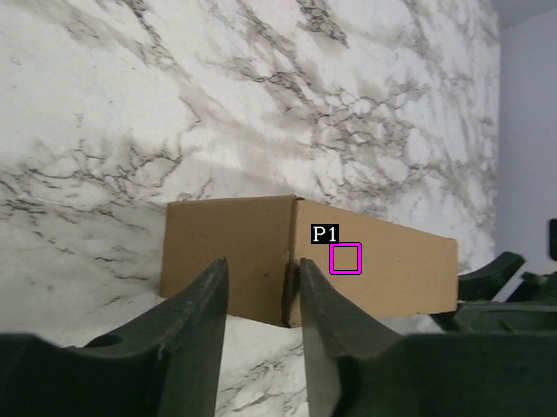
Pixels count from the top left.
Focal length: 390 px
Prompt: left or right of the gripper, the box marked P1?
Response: right

